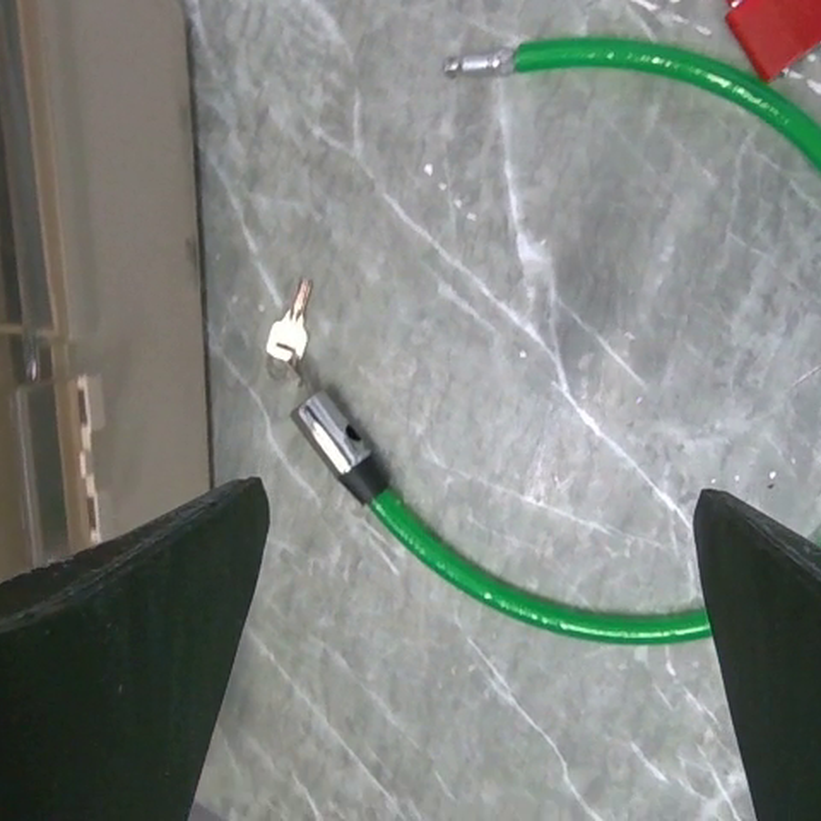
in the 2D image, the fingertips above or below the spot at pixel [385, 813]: above
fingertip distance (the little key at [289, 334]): 254 mm
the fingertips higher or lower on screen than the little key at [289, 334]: lower
